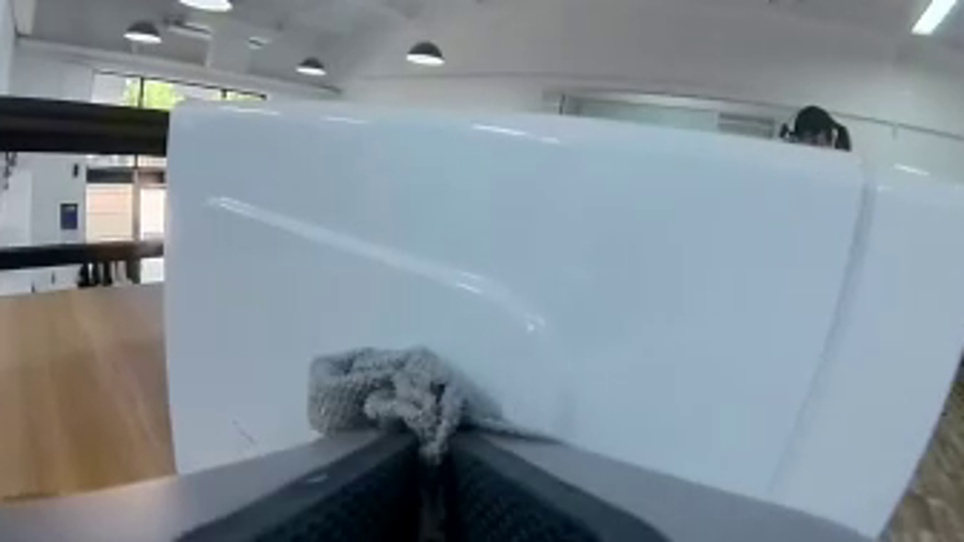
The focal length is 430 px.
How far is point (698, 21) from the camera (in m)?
4.42
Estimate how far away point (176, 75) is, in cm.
564.5
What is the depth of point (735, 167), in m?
0.08
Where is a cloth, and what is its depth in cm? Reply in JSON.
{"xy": [365, 385], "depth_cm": 9.9}
